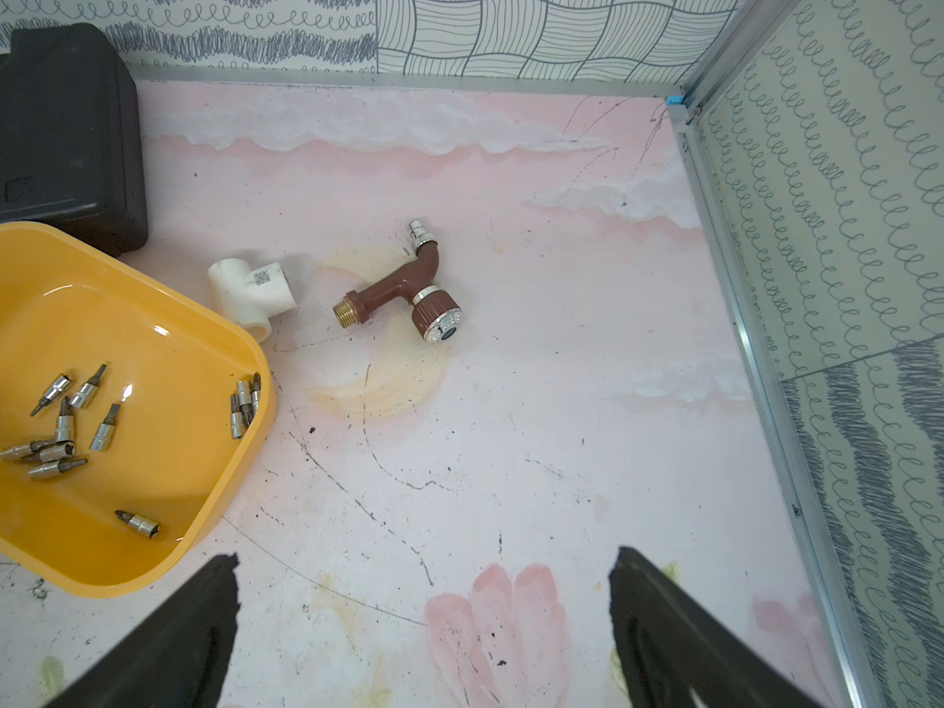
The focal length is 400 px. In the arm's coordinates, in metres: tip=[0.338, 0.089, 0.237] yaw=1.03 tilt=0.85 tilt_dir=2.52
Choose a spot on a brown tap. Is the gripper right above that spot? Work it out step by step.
Brown tap: pixel (396, 288)
Spot straight below the gripper: (396, 533)
Offset right in the image ≈ -0.006 m
Offset up in the image ≈ 0.179 m
Image right, in the arm's axes = (cos(yaw), sin(yaw)) = (cos(1.03), sin(1.03)) = (0.515, 0.857)
Image up, in the arm's axes = (-sin(yaw), cos(yaw)) = (-0.857, 0.515)
Move = offset right × image right + offset up × image up = -0.006 × (0.515, 0.857) + 0.179 × (-0.857, 0.515) = (-0.156, 0.087) m
New position = tip + move = (0.338, 0.089) + (-0.156, 0.087) = (0.182, 0.176) m
Distance to move = √((-0.156)² + 0.087²) = 0.179 m
Lined up (within 0.02 m)? 0.179 ≥ 0.02, so no
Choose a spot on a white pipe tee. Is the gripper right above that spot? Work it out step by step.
White pipe tee: pixel (252, 290)
Spot straight below the gripper: (396, 533)
Offset right in the image ≈ -0.118 m
Offset up in the image ≈ 0.163 m
Image right, in the arm's axes = (cos(yaw), sin(yaw)) = (cos(1.03), sin(1.03)) = (0.515, 0.857)
Image up, in the arm's axes = (-sin(yaw), cos(yaw)) = (-0.857, 0.515)
Move = offset right × image right + offset up × image up = -0.118 × (0.515, 0.857) + 0.163 × (-0.857, 0.515) = (-0.200, -0.017) m
New position = tip + move = (0.338, 0.089) + (-0.200, -0.017) = (0.138, 0.072) m
Distance to move = √((-0.200)² + (-0.017)²) = 0.201 m
Lined up (within 0.02 m)? 0.201 ≥ 0.02, so no
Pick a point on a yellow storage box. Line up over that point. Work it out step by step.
Yellow storage box: pixel (43, 318)
Spot straight below the gripper: (396, 533)
Offset right in the image ≈ -0.289 m
Offset up in the image ≈ 0.147 m
Image right, in the arm's axes = (cos(yaw), sin(yaw)) = (cos(1.03), sin(1.03)) = (0.515, 0.857)
Image up, in the arm's axes = (-sin(yaw), cos(yaw)) = (-0.857, 0.515)
Move = offset right × image right + offset up × image up = -0.289 × (0.515, 0.857) + 0.147 × (-0.857, 0.515) = (-0.275, -0.172) m
New position = tip + move = (0.338, 0.089) + (-0.275, -0.172) = (0.063, -0.083) m
Distance to move = √((-0.275)² + (-0.172)²) = 0.324 m
Lined up before moving (within 0.02 m)? 0.324 ≥ 0.02, so no
